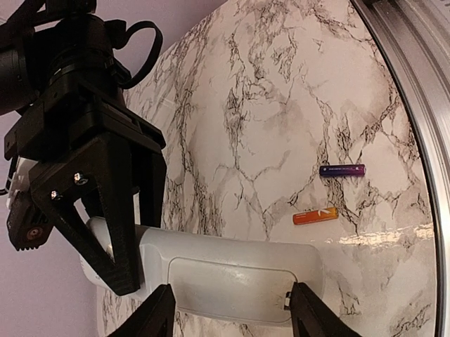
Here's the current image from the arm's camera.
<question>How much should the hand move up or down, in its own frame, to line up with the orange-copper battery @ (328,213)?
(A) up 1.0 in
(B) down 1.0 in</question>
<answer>B</answer>
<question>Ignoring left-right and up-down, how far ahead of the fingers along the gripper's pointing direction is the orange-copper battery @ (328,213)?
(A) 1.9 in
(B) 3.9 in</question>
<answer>B</answer>
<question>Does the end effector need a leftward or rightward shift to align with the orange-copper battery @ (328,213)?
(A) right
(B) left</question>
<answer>A</answer>
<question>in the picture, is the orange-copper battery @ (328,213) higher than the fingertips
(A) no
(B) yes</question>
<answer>B</answer>
